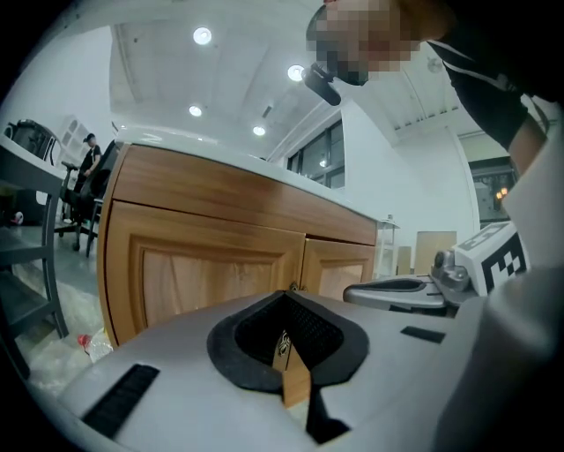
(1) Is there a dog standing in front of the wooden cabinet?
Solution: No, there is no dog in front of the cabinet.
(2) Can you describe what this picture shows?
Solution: A wide-angle view from a gripper shows a wooden cabinet with a pale top in a white room, with a person leaning in at the upper right and another person in the background at the left.
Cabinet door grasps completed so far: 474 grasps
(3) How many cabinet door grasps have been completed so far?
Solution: 474 grasps
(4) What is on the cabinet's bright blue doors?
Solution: The cabinet doors aren't blue; they are brown wood with framed panels.
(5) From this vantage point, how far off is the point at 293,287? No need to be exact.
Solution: 0.2 m
